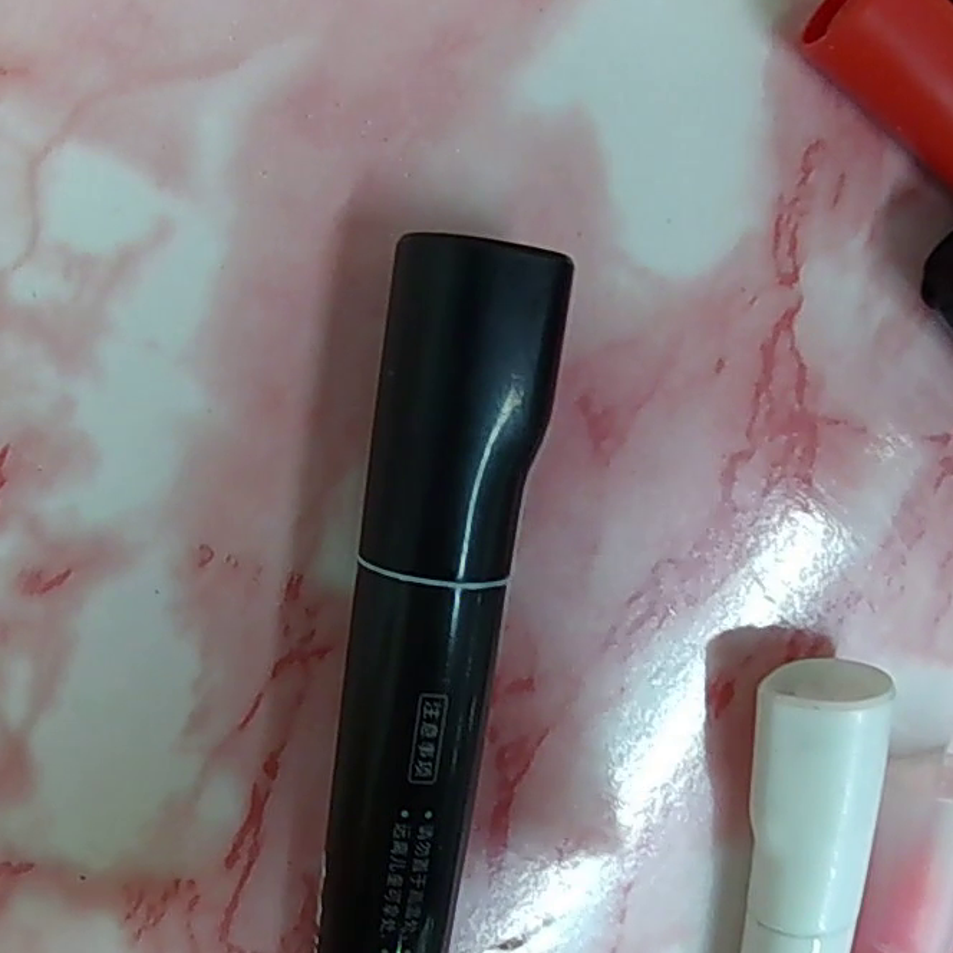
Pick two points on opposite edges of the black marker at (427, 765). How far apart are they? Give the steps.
Actual span ≈ 1.4 cm
Opposite edges: (337, 752), (477, 773)
Span in pixels = √((477 − 337)² + (773 − 752)²) = 142 px
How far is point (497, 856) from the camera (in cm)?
11.1
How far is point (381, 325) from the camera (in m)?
0.10
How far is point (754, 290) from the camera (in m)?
0.10
